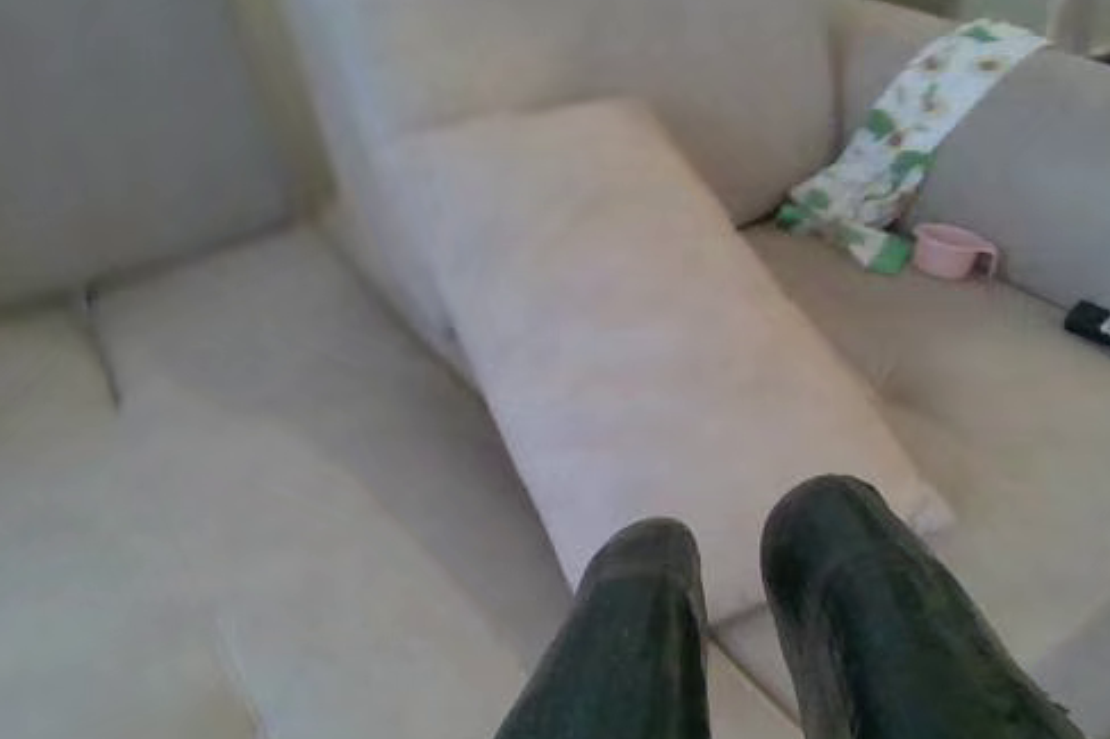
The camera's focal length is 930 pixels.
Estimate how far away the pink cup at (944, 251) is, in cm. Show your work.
Actual size ≈ 9.1 cm
Edge pixels: (914, 247), (997, 259)
Size in the image = √((997 - 914)² + (259 - 247)²) = 84 px
Depth = focal length × actual size / size in the image = 930 × 9.1 / 84 = 100.8 cm
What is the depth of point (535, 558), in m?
0.697
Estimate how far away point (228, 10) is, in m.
1.049
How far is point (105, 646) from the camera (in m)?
0.649
